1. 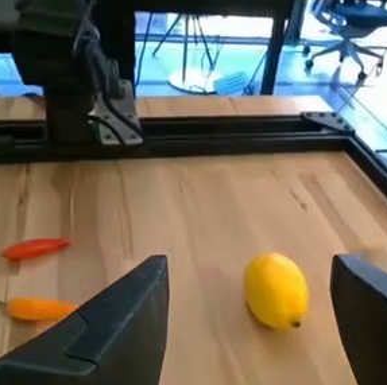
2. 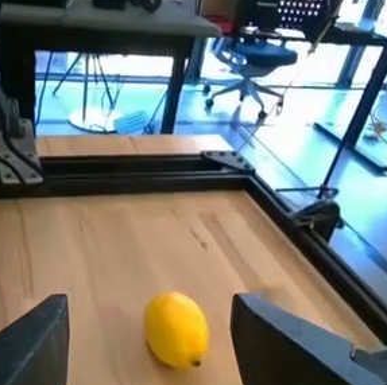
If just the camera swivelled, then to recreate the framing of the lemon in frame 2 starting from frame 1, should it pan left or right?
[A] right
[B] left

[A] right

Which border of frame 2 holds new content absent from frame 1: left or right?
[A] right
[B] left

[A] right

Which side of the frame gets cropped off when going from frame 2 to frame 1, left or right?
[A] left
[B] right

[B] right

